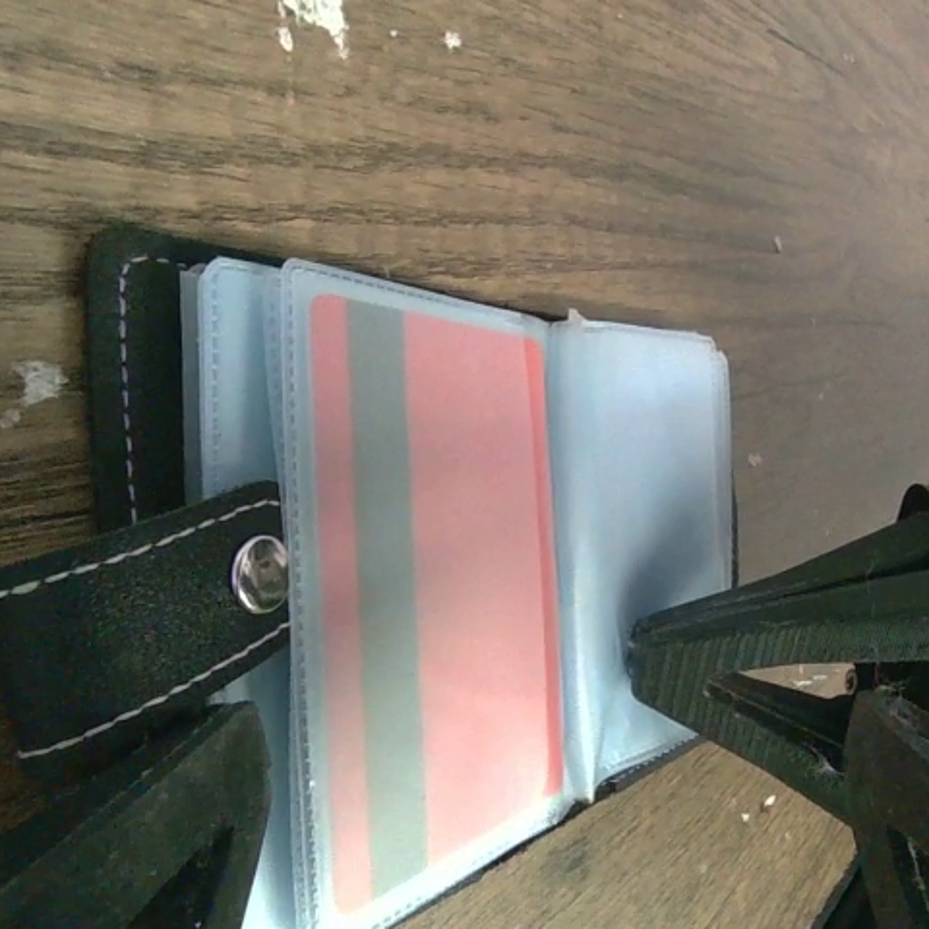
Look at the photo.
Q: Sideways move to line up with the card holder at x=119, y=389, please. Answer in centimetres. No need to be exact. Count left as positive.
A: 5
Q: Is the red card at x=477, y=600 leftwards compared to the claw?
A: yep
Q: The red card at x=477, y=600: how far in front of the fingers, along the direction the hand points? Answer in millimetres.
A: 34
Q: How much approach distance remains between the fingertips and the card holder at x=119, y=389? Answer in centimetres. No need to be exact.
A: 2
